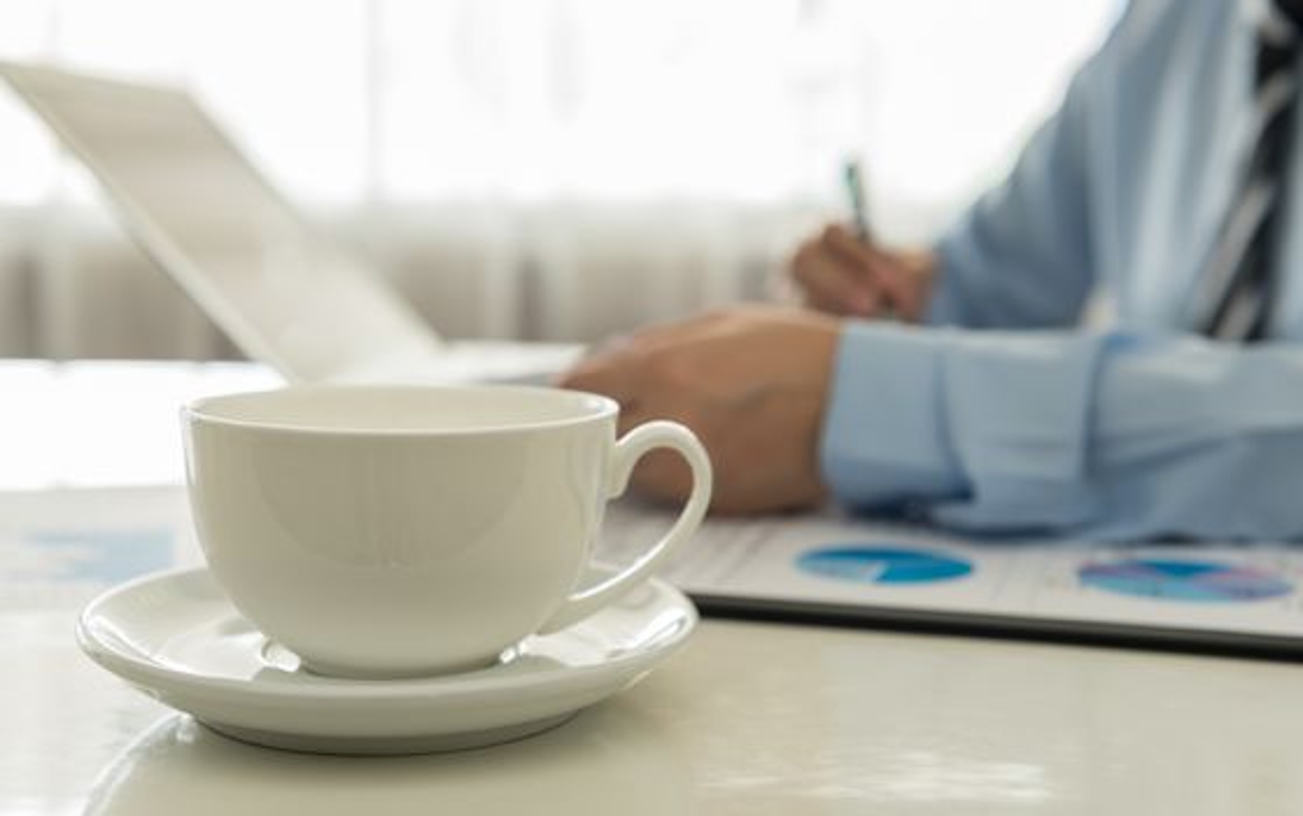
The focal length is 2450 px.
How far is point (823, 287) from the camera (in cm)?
132.3
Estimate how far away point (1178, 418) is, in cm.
93.2
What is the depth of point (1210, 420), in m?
0.934
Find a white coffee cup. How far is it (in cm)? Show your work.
Location: (416, 516)
Endpoints: (196, 521), (705, 511)
Size in pixels = sqrt((705 - 196)**2 + (521 - 511)**2) = 509 px
Real size ~ 12.7 cm
Distance = focal length * real size / size in pixels = 2450 * 12.7 / 509 = 61.1 cm
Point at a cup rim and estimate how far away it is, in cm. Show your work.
Location: (285, 427)
Endpoints: (182, 409), (616, 409)
Size in pixels = 616 - 182 = 434 px
Real size ~ 11.3 cm
Distance = focal length * real size / size in pixels = 2450 * 11.3 / 434 = 63.8 cm
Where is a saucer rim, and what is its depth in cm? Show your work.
Location: (367, 686)
Endpoints: (78, 644), (674, 649)
Size in pixels = sqrt((674 - 78)**2 + (649 - 644)**2) = 596 px
Real size ~ 14.7 cm
Distance = focal length * real size / size in pixels = 2450 * 14.7 / 596 = 60.4 cm
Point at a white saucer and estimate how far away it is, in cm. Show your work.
Location: (367, 714)
Endpoints: (87, 653), (679, 644)
Size in pixels = sqrt((679 - 87)**2 + (653 - 644)**2) = 592 px
Real size ~ 14.7 cm
Distance = focal length * real size / size in pixels = 2450 * 14.7 / 592 = 60.8 cm
